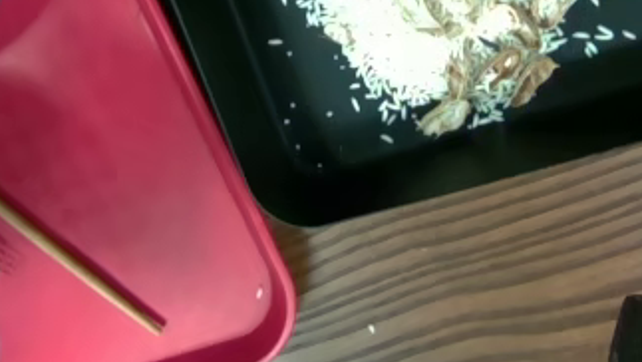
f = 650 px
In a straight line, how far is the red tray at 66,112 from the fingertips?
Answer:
0.261 m away.
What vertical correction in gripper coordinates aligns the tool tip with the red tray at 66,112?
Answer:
The gripper should go 0.076 m down.
